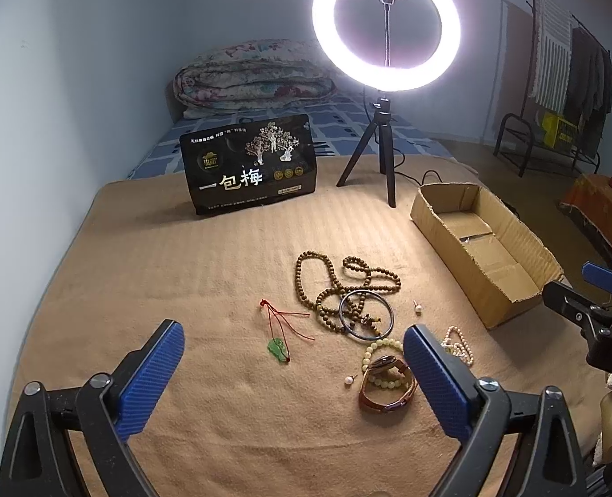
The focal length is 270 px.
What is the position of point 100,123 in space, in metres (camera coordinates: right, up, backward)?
(-0.522, 0.322, -0.500)

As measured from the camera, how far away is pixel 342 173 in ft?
1.95

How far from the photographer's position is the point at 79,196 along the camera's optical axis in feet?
1.47

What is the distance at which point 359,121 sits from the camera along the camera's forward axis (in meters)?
0.95

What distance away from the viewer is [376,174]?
603 mm

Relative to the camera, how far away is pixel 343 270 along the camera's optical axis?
38.1cm

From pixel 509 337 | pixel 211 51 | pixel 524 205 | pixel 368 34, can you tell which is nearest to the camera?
pixel 509 337

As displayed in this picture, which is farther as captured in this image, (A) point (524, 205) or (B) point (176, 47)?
(A) point (524, 205)

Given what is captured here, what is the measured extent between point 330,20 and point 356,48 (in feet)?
0.21

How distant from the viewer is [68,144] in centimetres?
38.7

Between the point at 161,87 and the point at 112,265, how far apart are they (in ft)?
2.89

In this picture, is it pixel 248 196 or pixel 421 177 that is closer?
pixel 248 196

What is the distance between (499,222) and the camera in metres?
0.42

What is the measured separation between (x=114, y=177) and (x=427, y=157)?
87.6 centimetres

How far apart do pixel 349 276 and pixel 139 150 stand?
0.80 m

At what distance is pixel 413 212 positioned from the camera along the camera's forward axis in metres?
0.46

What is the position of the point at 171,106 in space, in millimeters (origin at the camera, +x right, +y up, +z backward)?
(-588, 633, -994)

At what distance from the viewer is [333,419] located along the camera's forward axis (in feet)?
0.76

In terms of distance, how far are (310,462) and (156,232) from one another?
1.405 ft

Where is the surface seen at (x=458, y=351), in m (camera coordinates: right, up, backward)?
(0.186, -0.125, -0.278)

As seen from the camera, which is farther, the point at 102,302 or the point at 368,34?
the point at 368,34

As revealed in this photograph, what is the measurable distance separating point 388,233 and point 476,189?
0.734ft

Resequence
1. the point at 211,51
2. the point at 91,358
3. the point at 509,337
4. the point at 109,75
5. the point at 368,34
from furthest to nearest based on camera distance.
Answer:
the point at 211,51 > the point at 109,75 > the point at 368,34 > the point at 509,337 > the point at 91,358
